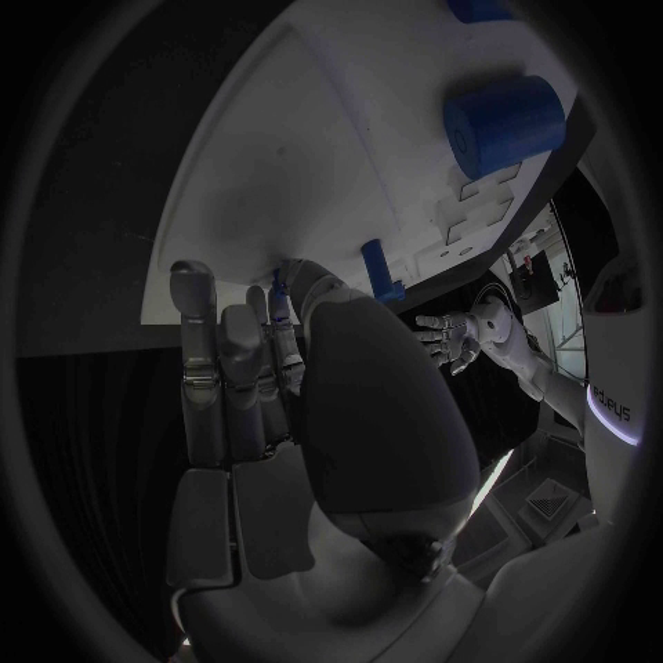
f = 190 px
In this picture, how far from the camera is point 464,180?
88 millimeters.
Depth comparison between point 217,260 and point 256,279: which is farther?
Point 256,279.
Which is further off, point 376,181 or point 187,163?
Point 376,181.
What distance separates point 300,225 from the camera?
94 millimeters.
